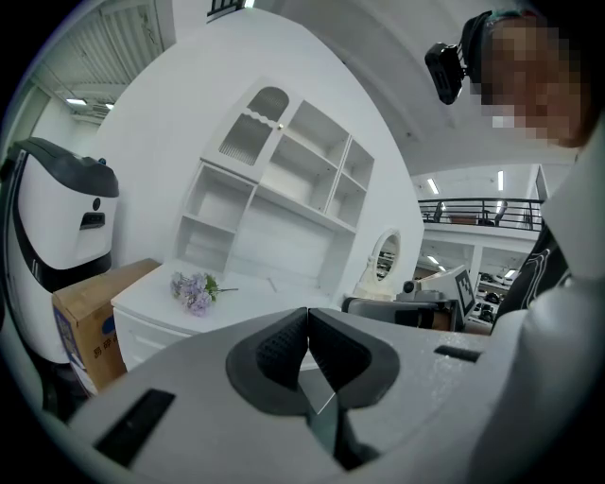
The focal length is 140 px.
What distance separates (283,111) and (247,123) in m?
0.234

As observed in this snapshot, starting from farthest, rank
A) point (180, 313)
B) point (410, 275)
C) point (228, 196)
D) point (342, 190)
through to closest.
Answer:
1. point (410, 275)
2. point (342, 190)
3. point (228, 196)
4. point (180, 313)

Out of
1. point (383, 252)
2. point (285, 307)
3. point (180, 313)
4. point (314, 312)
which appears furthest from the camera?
point (383, 252)

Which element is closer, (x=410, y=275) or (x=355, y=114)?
(x=355, y=114)

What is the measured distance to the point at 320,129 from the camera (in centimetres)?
88.8

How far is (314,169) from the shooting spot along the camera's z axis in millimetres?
936

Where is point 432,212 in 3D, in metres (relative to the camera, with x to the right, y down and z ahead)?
(4.288, -0.948, 3.785)

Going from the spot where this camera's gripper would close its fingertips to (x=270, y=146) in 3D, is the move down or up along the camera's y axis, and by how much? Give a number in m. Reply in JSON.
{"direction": "up", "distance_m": 0.517}

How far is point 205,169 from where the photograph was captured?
0.558 metres

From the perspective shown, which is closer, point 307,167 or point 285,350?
point 285,350

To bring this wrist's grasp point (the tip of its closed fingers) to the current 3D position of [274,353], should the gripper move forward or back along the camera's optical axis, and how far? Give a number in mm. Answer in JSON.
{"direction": "back", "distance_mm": 47}

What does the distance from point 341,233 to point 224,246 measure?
2.730ft

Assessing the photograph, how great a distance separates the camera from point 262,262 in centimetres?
93.7

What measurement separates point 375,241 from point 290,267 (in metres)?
0.983

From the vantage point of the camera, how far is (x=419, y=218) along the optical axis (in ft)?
6.427

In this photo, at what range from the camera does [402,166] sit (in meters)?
1.567

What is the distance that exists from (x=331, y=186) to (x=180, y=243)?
89.2 centimetres

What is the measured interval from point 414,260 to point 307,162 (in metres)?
2.342

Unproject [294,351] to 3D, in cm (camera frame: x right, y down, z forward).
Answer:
(-0.7, 7.4, 8.1)

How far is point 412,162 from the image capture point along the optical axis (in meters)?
3.805

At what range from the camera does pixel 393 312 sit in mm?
116

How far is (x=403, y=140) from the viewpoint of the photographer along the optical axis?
143.07 inches

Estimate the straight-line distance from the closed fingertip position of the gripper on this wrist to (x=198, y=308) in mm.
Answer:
398

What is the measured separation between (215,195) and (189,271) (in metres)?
0.470

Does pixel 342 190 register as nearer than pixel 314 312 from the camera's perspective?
No

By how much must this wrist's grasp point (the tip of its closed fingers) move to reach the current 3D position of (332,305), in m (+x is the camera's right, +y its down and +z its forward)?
(0.171, 0.366, 0.747)

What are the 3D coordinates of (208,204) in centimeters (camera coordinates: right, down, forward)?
(-57.5, -21.5, 75.0)
